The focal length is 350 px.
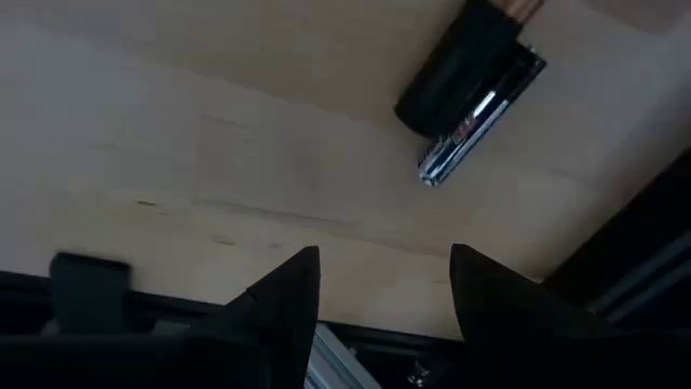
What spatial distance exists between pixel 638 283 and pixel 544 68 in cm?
9.4

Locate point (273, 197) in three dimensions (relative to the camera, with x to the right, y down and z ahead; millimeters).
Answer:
(-24, 0, 115)

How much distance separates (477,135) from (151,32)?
3.34 inches

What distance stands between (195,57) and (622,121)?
120mm

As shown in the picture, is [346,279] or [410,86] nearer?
[410,86]

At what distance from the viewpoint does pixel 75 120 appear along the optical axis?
95 millimetres

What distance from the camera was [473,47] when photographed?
0.261ft

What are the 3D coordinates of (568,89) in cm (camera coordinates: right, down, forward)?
(6.0, -2.9, 9.5)

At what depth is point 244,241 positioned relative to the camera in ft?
0.421

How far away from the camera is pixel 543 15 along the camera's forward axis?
83 millimetres

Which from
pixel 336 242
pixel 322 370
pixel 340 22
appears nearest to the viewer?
pixel 340 22

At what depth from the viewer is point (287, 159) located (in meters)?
0.106

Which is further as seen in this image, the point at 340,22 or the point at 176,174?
the point at 176,174

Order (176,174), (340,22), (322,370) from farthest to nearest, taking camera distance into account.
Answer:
1. (322,370)
2. (176,174)
3. (340,22)

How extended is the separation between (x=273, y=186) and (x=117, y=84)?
0.050 meters

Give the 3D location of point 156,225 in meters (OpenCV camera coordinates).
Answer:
(-0.067, 0.010, 0.121)

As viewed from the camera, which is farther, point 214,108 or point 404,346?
point 404,346

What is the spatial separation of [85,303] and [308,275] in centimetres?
11.1

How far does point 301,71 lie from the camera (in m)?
0.089

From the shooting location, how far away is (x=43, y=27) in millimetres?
80

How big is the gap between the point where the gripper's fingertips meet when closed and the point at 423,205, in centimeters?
2.5

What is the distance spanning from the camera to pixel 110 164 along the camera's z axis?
0.105 metres

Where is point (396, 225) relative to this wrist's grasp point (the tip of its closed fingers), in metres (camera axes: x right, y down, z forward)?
(0.007, -0.008, 0.017)

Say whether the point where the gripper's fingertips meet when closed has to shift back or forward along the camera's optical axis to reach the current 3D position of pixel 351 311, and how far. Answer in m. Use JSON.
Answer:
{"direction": "forward", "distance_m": 0.051}

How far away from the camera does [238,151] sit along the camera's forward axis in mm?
104

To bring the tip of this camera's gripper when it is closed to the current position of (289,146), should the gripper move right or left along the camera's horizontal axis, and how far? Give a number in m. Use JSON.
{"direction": "left", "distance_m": 0.028}

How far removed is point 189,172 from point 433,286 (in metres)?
0.106
